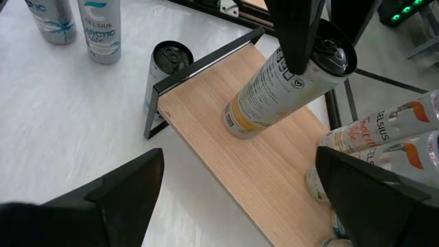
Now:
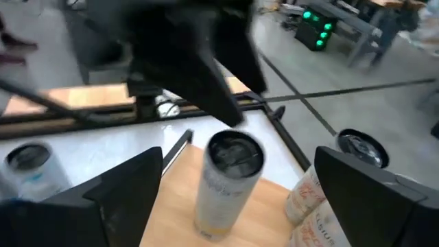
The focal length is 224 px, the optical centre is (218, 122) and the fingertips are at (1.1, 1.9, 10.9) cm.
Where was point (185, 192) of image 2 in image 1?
[233, 83]
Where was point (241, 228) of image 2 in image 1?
[270, 137]
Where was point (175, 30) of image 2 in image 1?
out of view
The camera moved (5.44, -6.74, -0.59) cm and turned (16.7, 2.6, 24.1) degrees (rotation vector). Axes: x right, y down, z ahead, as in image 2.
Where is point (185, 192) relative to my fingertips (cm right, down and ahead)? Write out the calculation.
Same point in image 1: (233, 83)
Lens distortion: small
Without the rotation = (233, 83) rotated by (-16.7, -2.6, -24.1) degrees = (219, 146)
Disparity in y = 146 - 192 = -46 px
Pixels from centre = 146 - 122 = 24 px
Depth = (focal length * move down - pixels from centre * move ahead) / disparity = (224 * (-6.74) - 24 * (-0.59)) / (-46) = (-1509.76 - (-14.16)) / (-46) = -1495.6 / (-46) = 32.5 cm
Right of the camera = (x - centre x) * depth / focal length = (185 - 218) * 32.5 / 224 = -4.8 cm
Down from the camera = (y - centre y) * depth / focal length = (192 - 122) * 32.5 / 224 = 10.2 cm
Offset = (right, down, depth) - fingertips = (-4.8, 10.2, 32.5) - (1.1, 1.9, 10.9) = (-5.9, 8.3, 21.6) cm
Would the fingertips close on that exact spot? no
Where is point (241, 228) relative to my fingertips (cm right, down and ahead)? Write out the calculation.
Same point in image 1: (270, 137)
Lens distortion: small
Without the rotation = (270, 137) rotated by (-16.7, -2.6, -24.1) degrees = (277, 181)
Disparity in y = 181 - 228 = -47 px
Pixels from centre = 181 - 122 = 59 px
Depth = (focal length * move down - pixels from centre * move ahead) / disparity = (224 * (-6.74) - 59 * (-0.59)) / (-47) = (-1509.76 - (-34.81)) / (-47) = -1474.95 / (-47) = 31.4 cm
Right of the camera = (x - centre x) * depth / focal length = (241 - 218) * 31.4 / 224 = 3.2 cm
Down from the camera = (y - centre y) * depth / focal length = (228 - 122) * 31.4 / 224 = 14.9 cm
Offset = (right, down, depth) - fingertips = (3.2, 14.9, 31.4) - (1.1, 1.9, 10.9) = (2.1, 13.0, 20.5) cm
Would the fingertips close on that exact spot? no
